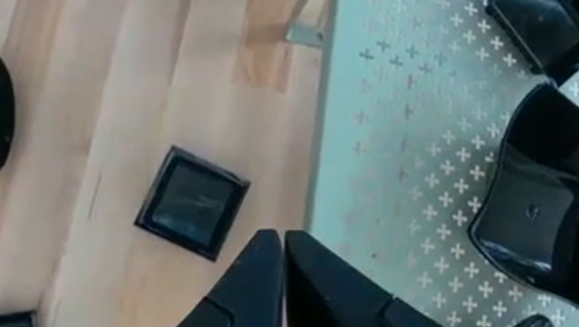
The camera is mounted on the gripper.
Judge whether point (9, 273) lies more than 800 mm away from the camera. No
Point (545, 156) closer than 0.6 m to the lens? Yes
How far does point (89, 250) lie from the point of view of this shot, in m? About 0.357 m
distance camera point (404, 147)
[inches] About 10.5 in
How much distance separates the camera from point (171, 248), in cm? About 37.2 cm
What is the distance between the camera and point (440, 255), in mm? About 260 mm
